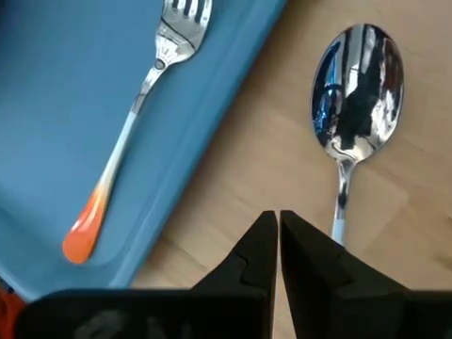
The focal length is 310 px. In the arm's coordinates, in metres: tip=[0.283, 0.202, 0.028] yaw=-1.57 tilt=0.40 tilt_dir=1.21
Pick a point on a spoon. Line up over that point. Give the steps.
Spoon: pixel (357, 70)
Spot straight below the gripper: (305, 192)
Error right in the image ~ 0.020 m
Error up in the image ~ 0.054 m
Image right, in the arm's axes = (cos(yaw), sin(yaw)) = (cos(-1.57), sin(-1.57)) = (0.001, -1.000)
Image up, in the arm's axes = (-sin(yaw), cos(yaw)) = (1.000, 0.001)
Move = error right * image right + error up * image up = 0.020 * (0.001, -1.000) + 0.054 * (1.000, 0.001) = (0.054, -0.020) m
Target = tip + move = (0.283, 0.202) + (0.054, -0.020) = (0.337, 0.182) m
Length of the move = sqrt(0.054**2 + (-0.020)**2) = 0.058 m
Already lined up (within 0.02 m)? 0.058 >= 0.02, so no
